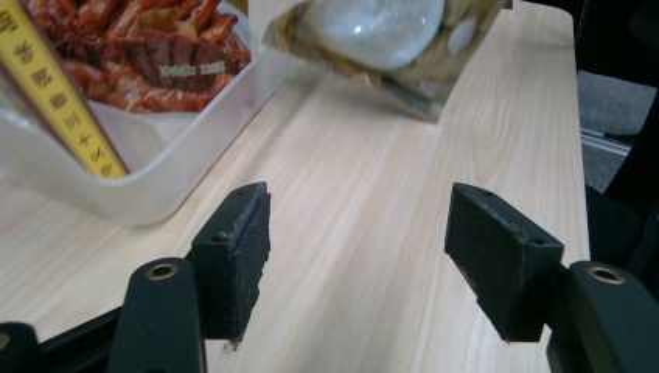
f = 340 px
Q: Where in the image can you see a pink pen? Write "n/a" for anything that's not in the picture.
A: n/a
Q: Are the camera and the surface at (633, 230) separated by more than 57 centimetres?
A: nope
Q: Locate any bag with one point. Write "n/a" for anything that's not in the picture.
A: (389, 39)
